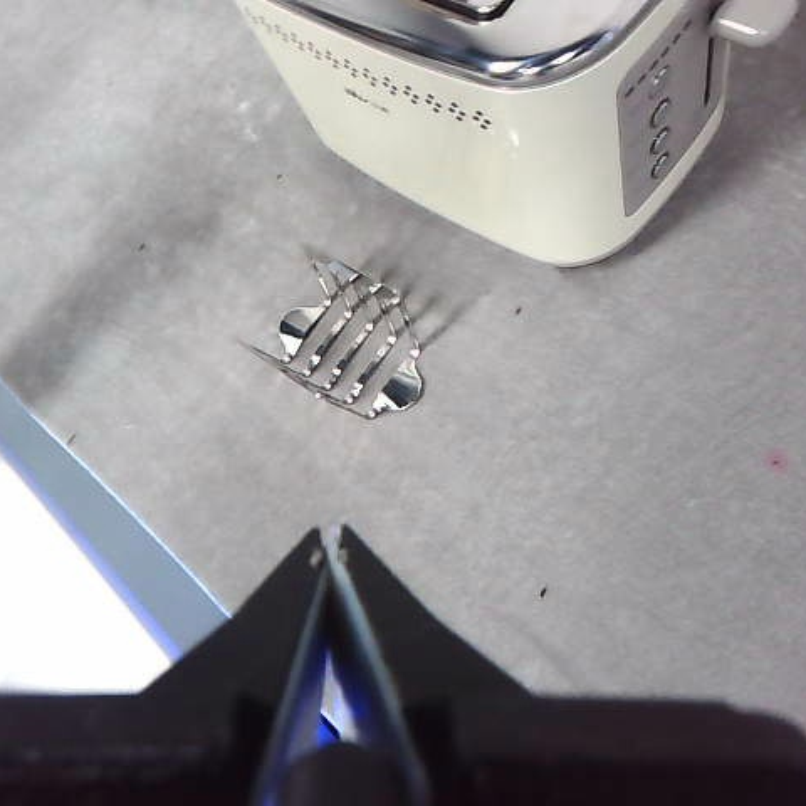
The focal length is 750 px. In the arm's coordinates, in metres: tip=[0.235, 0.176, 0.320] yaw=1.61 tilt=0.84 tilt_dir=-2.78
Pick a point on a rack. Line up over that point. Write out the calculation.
Rack: pixel (353, 334)
Spot straight below the gripper: (521, 686)
Offset right in the picture ≈ -0.086 m
Offset up in the picture ≈ 0.213 m
Picture right, in the arm's axes = (cos(yaw), sin(yaw)) = (cos(1.61), sin(1.61)) = (-0.039, 0.999)
Picture up, in the arm's axes = (-sin(yaw), cos(yaw)) = (-0.999, -0.039)
Move = offset right × picture right + offset up × picture up = -0.086 × (-0.039, 0.999) + 0.213 × (-0.999, -0.039) = (-0.209, -0.094) m
Goal = tip + move = (0.235, 0.176) + (-0.209, -0.094) = (0.026, 0.082) m
Length of the move = √((-0.209)² + (-0.094)²) = 0.229 m
Lined up before the move (within 0.02 m)? 0.229 ≥ 0.02, so no
